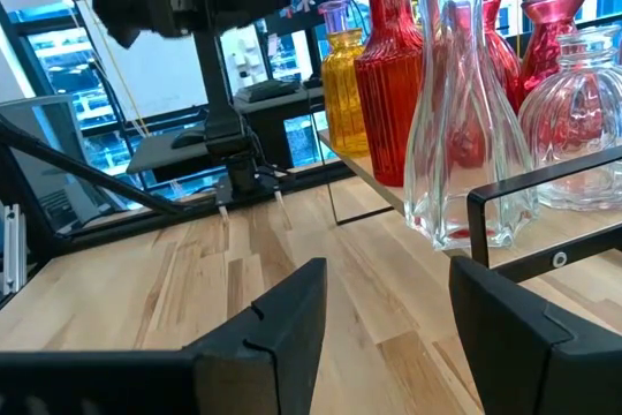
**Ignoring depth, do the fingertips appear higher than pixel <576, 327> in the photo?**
yes

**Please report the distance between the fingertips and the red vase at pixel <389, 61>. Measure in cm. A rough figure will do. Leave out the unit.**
17

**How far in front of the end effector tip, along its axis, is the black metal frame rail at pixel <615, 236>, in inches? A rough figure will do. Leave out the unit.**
2

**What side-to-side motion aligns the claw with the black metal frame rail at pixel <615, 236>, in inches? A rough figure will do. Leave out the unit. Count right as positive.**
4

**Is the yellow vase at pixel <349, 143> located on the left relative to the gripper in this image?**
yes

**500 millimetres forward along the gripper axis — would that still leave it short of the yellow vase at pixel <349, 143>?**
no

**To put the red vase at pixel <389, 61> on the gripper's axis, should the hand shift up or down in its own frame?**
up

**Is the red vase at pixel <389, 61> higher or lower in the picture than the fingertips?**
higher

